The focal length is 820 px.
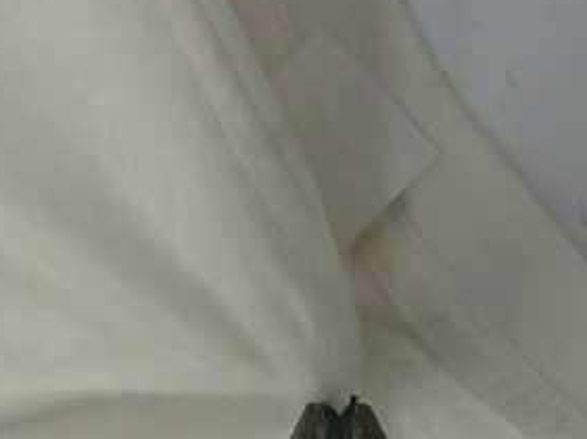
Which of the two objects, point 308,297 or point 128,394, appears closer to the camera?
point 308,297

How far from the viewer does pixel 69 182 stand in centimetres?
17.7

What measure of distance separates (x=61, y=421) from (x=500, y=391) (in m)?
0.103

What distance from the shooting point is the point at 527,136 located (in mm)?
138

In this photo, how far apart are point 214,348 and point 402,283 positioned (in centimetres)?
4.2

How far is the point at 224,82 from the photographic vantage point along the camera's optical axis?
0.512 feet

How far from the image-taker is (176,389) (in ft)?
0.573

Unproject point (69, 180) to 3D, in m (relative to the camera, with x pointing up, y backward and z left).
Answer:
(0.008, -0.177, 0.047)

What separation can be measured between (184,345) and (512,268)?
7.0 centimetres

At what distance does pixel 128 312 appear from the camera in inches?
6.93

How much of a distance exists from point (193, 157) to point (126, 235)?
24 millimetres

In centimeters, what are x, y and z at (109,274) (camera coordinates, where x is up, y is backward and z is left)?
(-1.2, -17.6, 3.9)

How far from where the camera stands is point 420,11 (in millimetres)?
142

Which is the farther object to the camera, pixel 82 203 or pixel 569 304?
pixel 82 203

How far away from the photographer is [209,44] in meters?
0.156

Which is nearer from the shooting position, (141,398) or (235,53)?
(235,53)

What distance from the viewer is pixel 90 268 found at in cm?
17.9

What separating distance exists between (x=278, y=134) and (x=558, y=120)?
1.98 inches

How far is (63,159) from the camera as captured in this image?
0.176 m

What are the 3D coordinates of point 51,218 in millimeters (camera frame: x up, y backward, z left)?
(0, -182, 52)

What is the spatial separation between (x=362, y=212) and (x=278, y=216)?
1.6 cm
